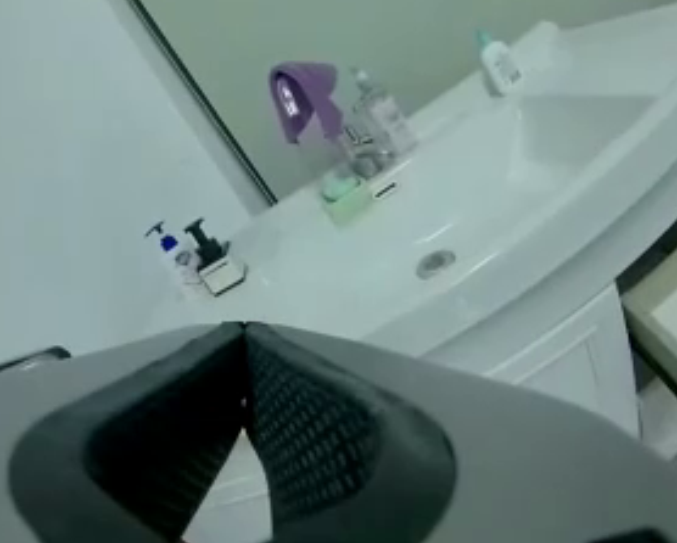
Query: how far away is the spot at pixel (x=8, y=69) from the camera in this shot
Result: Somewhere near 0.564 m.
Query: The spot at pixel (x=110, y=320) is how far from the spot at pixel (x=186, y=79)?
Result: That's roughly 0.673 m.
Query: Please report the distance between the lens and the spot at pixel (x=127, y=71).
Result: 0.610 m.
